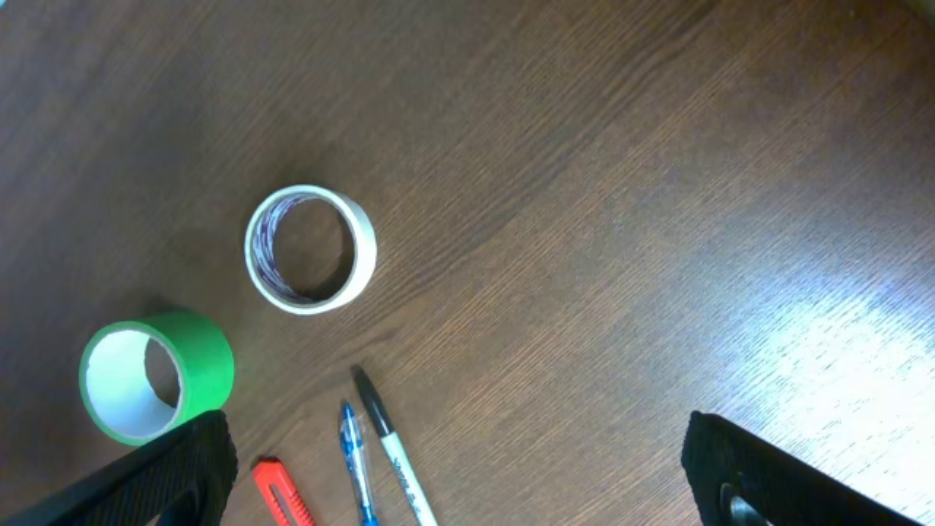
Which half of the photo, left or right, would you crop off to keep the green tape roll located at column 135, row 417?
Right
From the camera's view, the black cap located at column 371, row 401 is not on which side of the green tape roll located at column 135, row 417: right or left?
Left
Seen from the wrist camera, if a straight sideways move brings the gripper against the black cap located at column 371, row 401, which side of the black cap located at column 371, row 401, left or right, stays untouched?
Left
